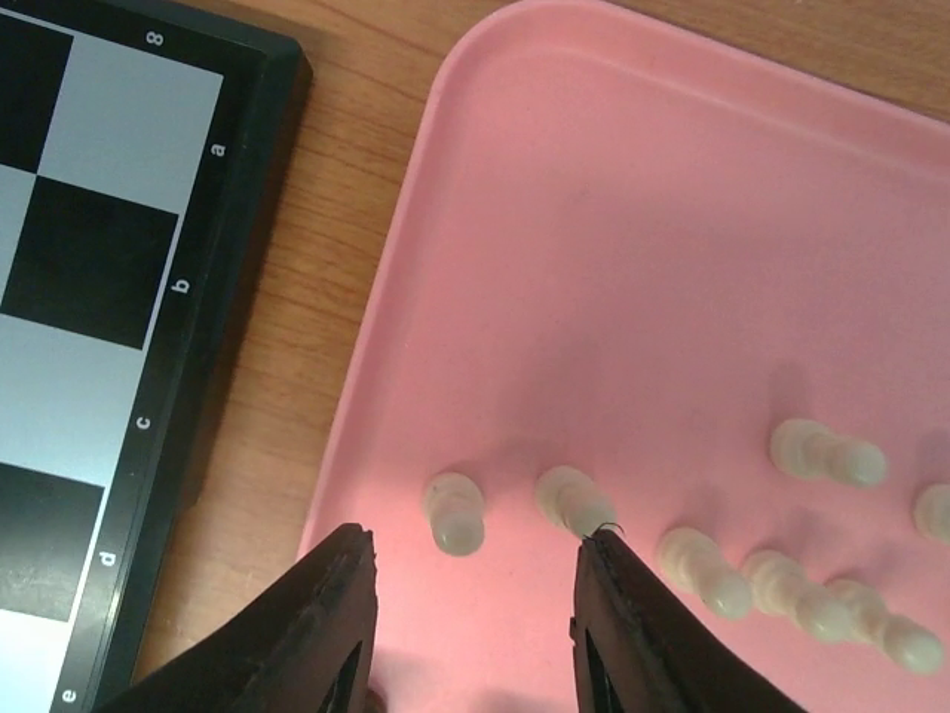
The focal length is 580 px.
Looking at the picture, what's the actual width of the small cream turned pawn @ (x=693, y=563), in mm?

12 mm.

